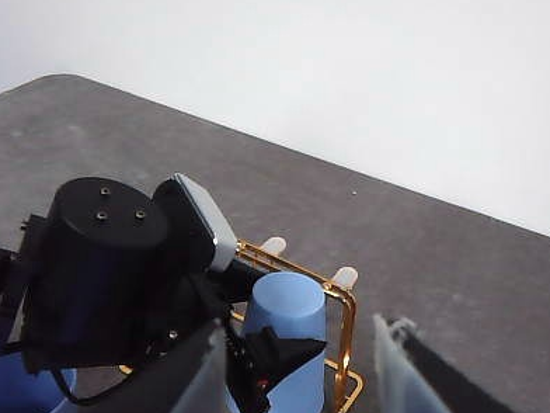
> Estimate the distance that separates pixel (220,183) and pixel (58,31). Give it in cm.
44.8 cm.
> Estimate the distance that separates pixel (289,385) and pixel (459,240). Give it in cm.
52.9 cm.
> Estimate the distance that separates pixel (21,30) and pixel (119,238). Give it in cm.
98.0 cm.
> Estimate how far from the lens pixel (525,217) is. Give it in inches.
34.1 in.
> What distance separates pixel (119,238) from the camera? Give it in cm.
31.9 cm.
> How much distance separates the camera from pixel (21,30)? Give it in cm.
116.4 cm.
